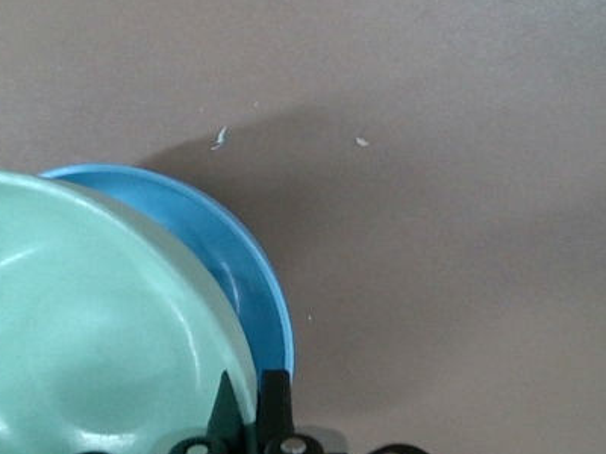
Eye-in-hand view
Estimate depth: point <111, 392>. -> 185 mm.
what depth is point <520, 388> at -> 258 mm.
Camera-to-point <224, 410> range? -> 139 mm.
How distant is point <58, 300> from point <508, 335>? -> 180 mm.
